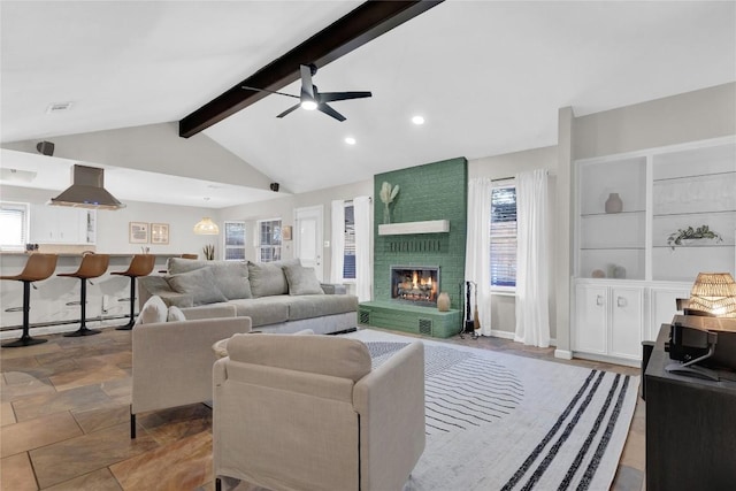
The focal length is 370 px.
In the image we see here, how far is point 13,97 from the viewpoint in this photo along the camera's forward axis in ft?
10.4

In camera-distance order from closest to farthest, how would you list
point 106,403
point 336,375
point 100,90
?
point 336,375 → point 106,403 → point 100,90

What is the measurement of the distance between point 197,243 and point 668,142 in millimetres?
9894

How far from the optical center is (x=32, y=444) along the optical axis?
2111 millimetres

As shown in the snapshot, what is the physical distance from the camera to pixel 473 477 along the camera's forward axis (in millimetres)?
1820

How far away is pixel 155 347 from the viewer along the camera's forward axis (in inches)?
88.6

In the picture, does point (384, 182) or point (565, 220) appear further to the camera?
point (384, 182)

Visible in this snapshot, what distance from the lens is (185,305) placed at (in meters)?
3.83

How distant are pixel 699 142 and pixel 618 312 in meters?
1.77

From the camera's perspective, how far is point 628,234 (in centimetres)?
398

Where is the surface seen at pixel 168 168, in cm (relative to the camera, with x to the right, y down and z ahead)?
(-330, -128, 606)

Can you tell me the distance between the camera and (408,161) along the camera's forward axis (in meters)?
5.79

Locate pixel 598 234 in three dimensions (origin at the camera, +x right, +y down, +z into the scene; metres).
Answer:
(2.60, -0.13, 4.12)

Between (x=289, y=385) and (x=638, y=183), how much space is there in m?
4.24

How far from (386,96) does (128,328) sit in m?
4.77

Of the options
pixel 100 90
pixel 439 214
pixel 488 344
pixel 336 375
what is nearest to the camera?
pixel 336 375

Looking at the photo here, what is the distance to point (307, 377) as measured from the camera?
1.42 m

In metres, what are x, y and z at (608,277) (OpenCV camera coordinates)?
(2.62, 0.35, 3.98)

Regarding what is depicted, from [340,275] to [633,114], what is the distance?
196 inches

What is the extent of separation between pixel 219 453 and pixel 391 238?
479cm

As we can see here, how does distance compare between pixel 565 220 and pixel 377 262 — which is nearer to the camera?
pixel 565 220

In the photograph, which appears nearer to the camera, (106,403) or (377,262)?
(106,403)

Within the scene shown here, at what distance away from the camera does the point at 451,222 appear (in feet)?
17.8
